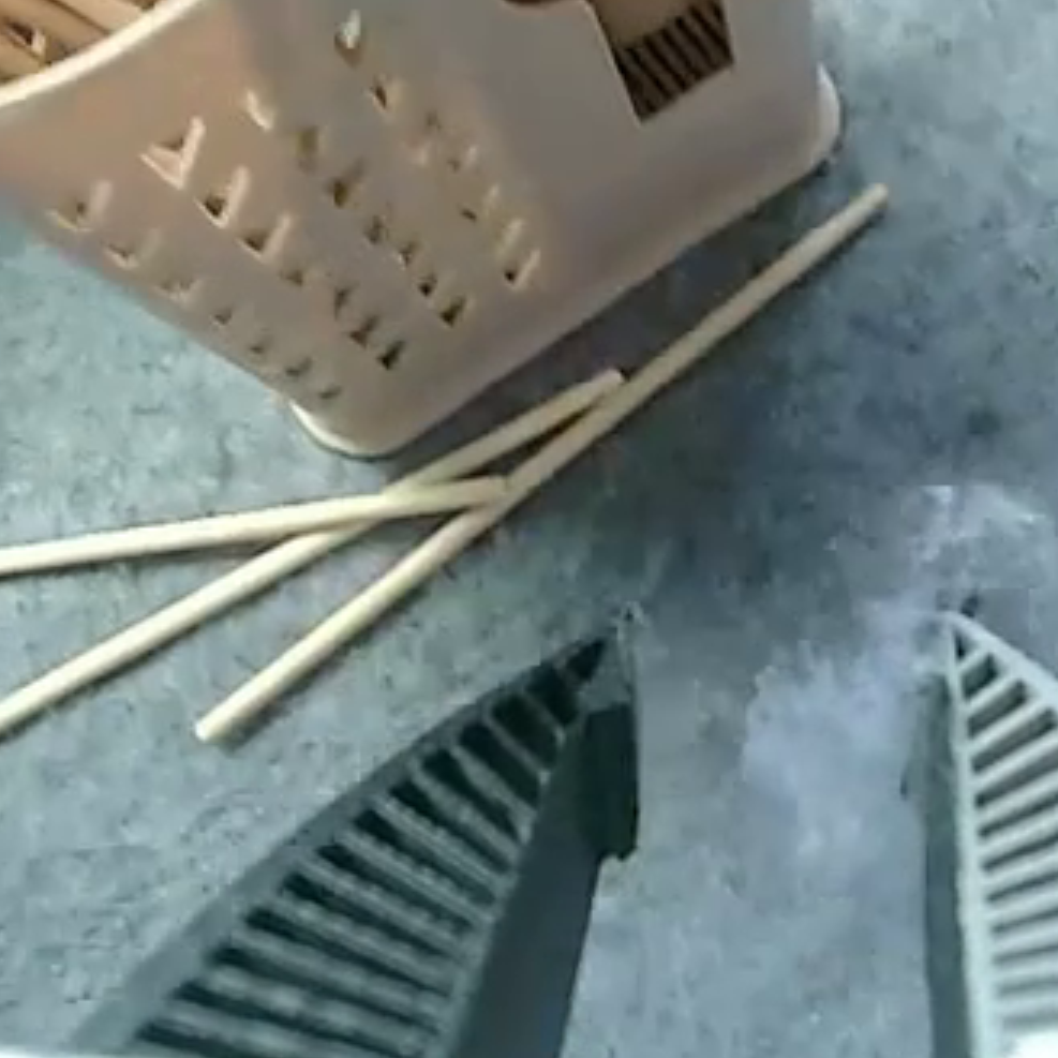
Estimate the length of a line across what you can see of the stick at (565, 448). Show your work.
Actual size ≈ 18.9 cm
Endpoints: (204, 737), (887, 191)
Size in the image = √((887 − 204)² + (737 − 191)²) = 874 px
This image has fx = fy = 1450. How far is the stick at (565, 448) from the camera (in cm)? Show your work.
Distance from the camera = focal length × actual size ÷ size in the image = 1450 × 18.9 ÷ 874 = 31.4 cm
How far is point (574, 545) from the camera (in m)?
0.311
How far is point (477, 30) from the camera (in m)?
0.223
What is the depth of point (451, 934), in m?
0.094
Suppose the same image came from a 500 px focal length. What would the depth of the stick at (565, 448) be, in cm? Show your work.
Distance from the camera = focal length × actual size ÷ size in the image = 500 × 18.9 ÷ 874 = 10.8 cm
